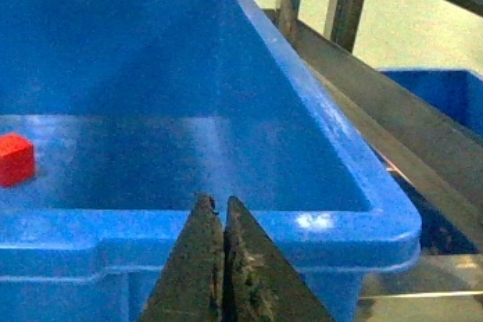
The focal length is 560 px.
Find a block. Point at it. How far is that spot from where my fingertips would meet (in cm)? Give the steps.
Where the fingertips would meet: at (217, 213), depth ≈ 10.1 cm
Block: at (7, 160), depth ≈ 51.8 cm
Ahead = object depth − fingertip depth = 51.8 − 10.1 = 41.7 cm
Right of the fingertips ≈ -15.8 cm
Down from the fingertips ≈ 4.5 cm
Straight-line distance = √(ahead² + right² + down²) = √(41.7² + (-15.8)² + 4.5²) = 44.8 cm
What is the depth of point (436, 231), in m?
0.546
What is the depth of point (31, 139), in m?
0.627
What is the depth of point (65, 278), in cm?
18.2
